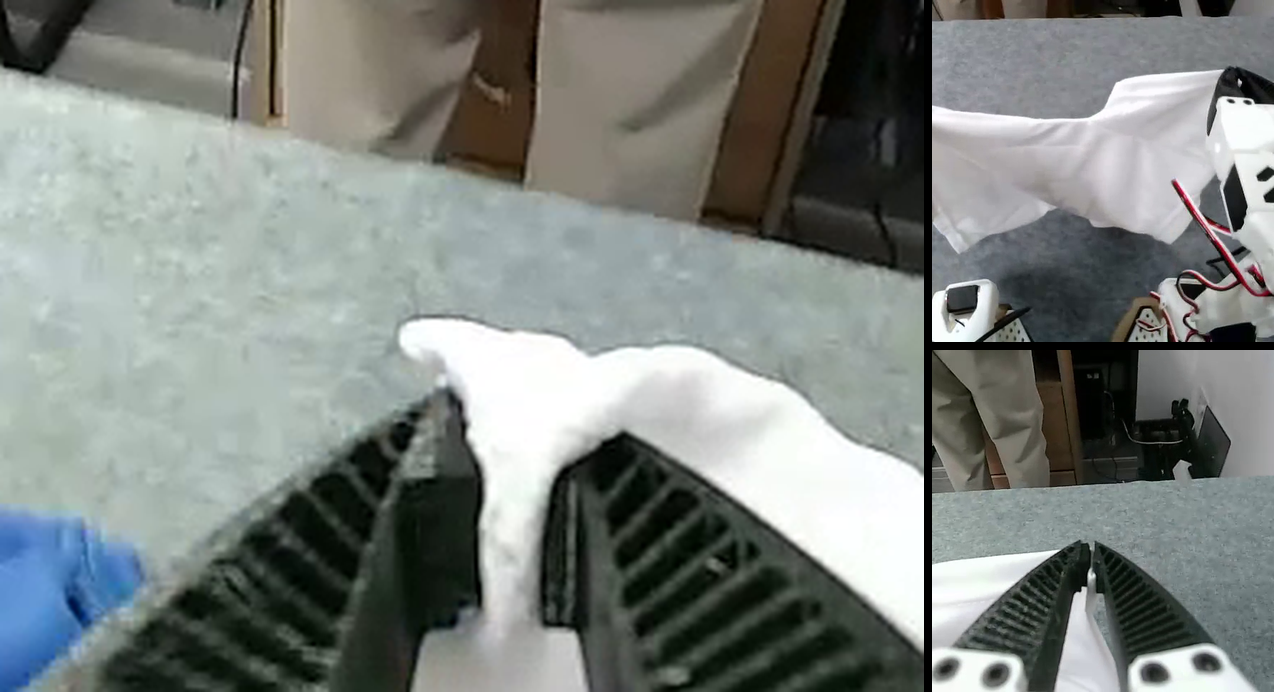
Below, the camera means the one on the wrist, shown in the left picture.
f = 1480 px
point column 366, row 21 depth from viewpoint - 92.3 centimetres
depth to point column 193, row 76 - 168.6 centimetres
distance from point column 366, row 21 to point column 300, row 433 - 46.3 centimetres
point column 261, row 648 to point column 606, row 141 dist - 83.6 centimetres
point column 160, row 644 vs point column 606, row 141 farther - point column 606, row 141
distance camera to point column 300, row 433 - 52.4 centimetres
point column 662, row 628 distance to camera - 10.3 centimetres
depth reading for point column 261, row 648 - 10.1 centimetres
